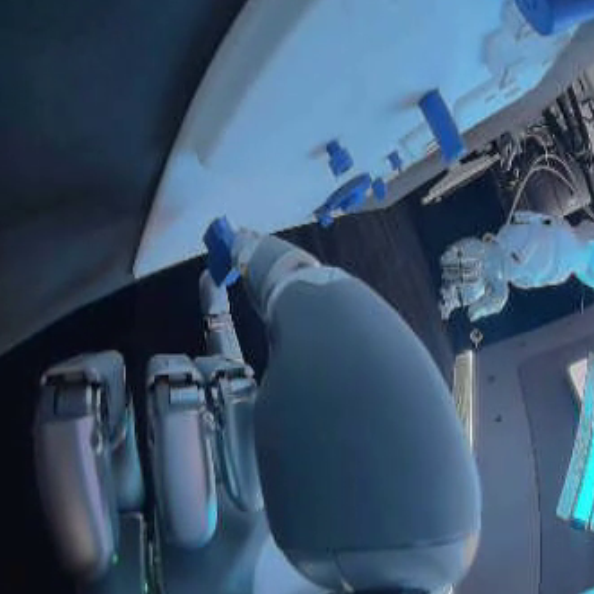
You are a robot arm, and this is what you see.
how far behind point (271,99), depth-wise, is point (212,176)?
The depth of point (212,176) exceeds that of point (271,99) by 1.7 inches.

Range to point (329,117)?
The distance from the camera to point (329,117) is 4.4 inches.

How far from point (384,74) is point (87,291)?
Point (384,74) lies at a distance from point (87,291) of about 8.5 inches.

